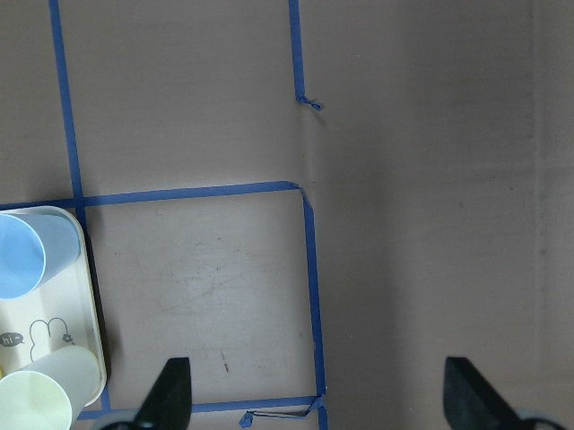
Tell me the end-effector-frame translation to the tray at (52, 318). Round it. Left by 27 cm, down by 8 cm, forward by 28 cm.
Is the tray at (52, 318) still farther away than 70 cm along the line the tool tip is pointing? Nope.
